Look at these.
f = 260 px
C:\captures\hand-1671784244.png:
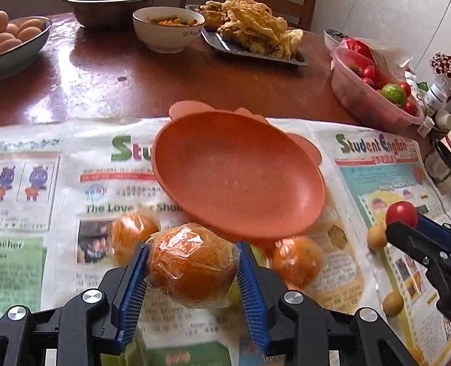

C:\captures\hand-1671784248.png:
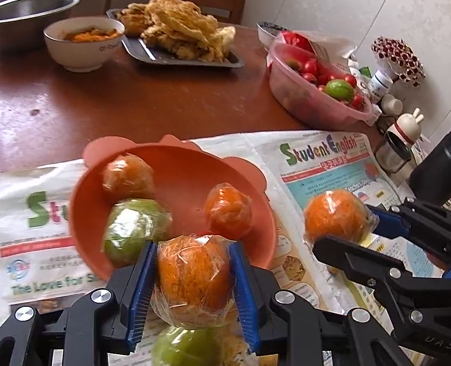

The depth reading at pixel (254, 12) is 1039mm.
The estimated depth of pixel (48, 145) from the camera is 205mm.
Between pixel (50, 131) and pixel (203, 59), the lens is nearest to pixel (50, 131).
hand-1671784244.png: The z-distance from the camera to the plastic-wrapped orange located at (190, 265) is 93mm.
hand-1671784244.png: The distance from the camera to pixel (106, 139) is 223mm.
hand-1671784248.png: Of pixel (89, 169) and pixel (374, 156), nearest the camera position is pixel (89, 169).
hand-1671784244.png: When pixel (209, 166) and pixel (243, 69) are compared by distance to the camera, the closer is pixel (209, 166).
